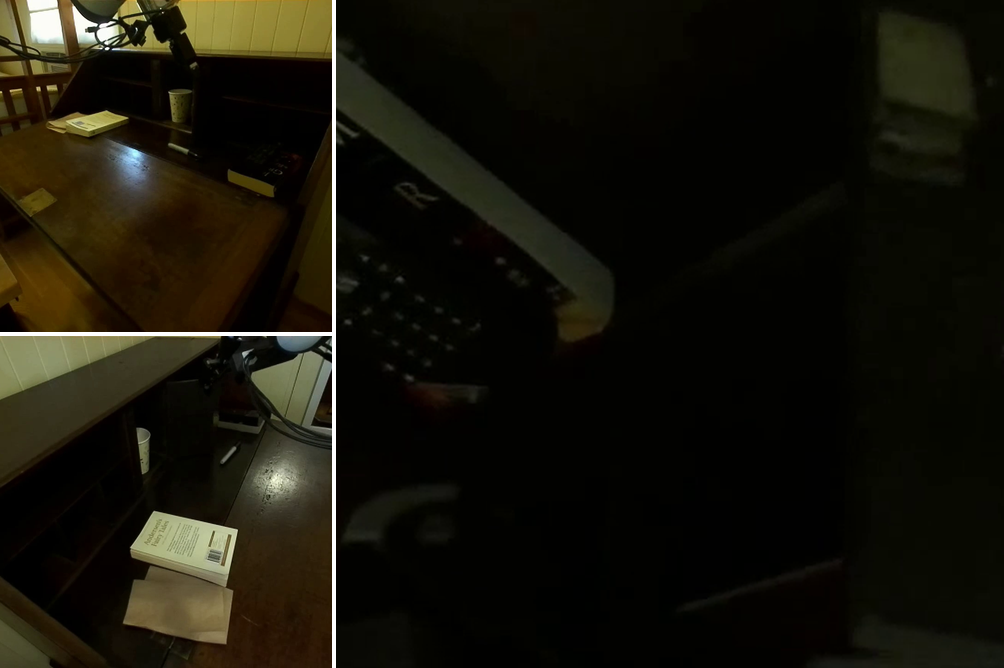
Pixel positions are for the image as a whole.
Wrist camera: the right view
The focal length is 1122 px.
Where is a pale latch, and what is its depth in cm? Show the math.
Pixel: (925, 78)
Endpoints: (874, 96), (976, 100)
Apparent span = √((976 − 874)² + (100 − 96)²) = 102 px
True span ≈ 2.2 cm
Distance from the camera = focal length × true span / apparent span = 1122 × 2.2 / 102 = 24.2 cm
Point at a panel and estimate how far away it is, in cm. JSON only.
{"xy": [1001, 286], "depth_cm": 19.9}
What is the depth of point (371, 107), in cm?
37.4
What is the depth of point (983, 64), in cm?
23.7
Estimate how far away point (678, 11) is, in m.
0.35
